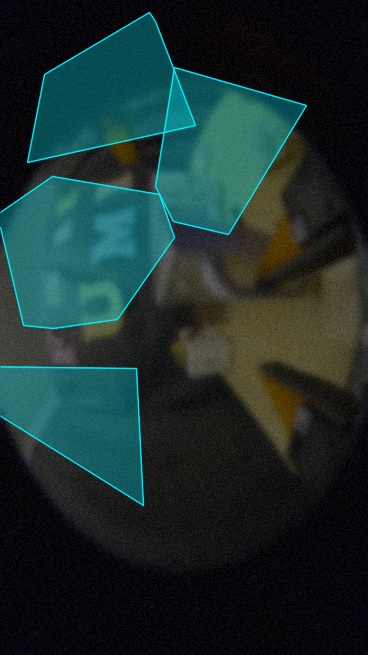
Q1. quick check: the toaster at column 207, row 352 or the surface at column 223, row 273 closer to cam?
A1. surface at column 223, row 273

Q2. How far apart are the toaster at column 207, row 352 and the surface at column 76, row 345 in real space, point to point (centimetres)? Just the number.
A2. 93

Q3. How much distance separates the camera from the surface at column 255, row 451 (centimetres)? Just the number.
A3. 59

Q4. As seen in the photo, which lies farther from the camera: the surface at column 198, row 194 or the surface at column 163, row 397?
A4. surface at column 163, row 397

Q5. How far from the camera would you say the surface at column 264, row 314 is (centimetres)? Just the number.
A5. 38

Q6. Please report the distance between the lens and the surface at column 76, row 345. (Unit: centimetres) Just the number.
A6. 83

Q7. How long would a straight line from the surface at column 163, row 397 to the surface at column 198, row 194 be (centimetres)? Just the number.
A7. 101

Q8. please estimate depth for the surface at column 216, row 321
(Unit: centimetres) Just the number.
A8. 57

